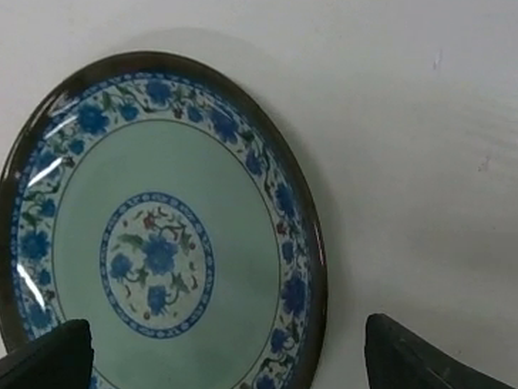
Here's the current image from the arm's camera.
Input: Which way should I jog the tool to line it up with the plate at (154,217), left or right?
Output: Left.
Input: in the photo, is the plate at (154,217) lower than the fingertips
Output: No.
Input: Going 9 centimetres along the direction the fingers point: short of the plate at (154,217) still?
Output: No.
